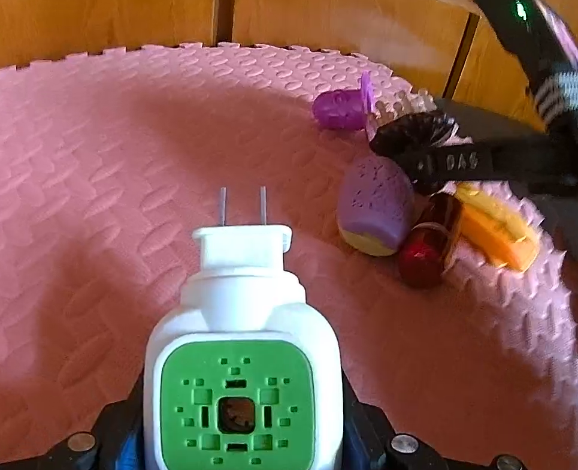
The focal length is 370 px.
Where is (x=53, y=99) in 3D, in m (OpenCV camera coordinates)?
(-0.199, -0.125, 0.258)

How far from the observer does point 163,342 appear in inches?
3.22

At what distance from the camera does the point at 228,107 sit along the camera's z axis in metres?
0.28

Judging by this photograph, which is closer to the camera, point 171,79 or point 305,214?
point 305,214

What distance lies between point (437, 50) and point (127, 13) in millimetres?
449

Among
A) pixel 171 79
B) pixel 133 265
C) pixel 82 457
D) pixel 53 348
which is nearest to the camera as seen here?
pixel 82 457

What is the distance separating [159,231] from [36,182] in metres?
0.09

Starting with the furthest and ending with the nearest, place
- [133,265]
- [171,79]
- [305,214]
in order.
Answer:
[171,79] → [305,214] → [133,265]

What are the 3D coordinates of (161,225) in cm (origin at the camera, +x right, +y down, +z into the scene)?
(-6.3, -0.5, 17.5)

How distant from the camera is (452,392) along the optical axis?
0.14 m

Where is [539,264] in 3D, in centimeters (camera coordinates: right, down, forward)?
(18.3, 1.6, 22.2)

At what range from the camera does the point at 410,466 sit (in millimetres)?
65

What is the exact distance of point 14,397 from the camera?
97 mm

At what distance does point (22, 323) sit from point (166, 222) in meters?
0.09

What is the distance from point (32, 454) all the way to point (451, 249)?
203 millimetres

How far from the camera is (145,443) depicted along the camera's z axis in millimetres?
73

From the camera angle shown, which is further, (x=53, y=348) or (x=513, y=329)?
(x=513, y=329)

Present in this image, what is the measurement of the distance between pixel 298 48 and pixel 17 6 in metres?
0.35

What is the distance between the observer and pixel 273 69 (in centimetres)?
36.1

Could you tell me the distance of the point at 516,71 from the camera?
0.56m

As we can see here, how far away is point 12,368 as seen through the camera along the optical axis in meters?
0.10

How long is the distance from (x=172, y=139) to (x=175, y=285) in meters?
0.12

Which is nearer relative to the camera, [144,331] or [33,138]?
[144,331]
